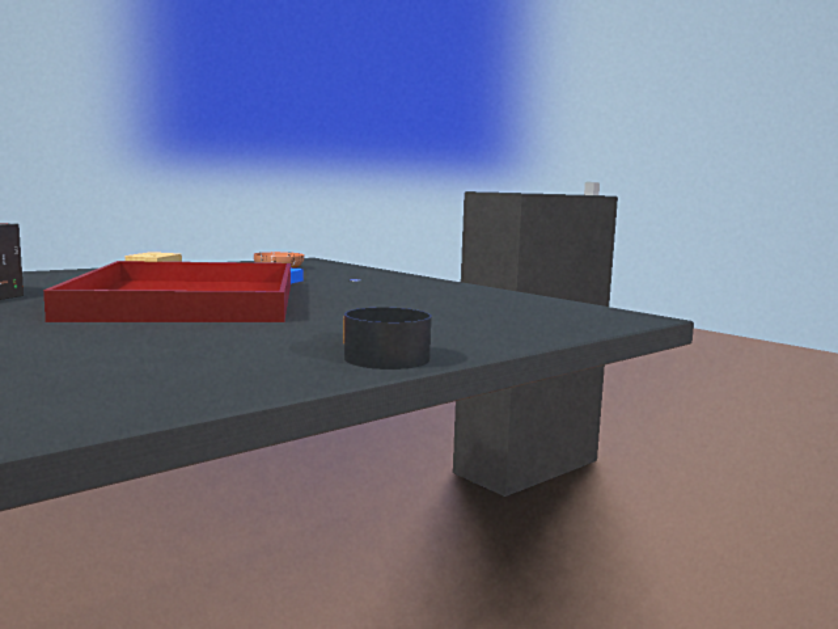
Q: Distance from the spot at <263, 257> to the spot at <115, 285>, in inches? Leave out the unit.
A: 11.7
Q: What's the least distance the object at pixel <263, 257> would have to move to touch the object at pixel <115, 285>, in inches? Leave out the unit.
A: 6.7
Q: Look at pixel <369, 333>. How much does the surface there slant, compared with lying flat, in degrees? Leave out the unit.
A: 90
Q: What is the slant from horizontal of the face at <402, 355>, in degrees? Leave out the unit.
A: 89
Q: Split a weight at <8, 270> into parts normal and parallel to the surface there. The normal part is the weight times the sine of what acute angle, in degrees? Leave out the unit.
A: 0
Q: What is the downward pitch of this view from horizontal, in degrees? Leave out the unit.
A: 10
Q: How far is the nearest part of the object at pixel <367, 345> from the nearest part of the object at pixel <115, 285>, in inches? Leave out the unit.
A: 6.2
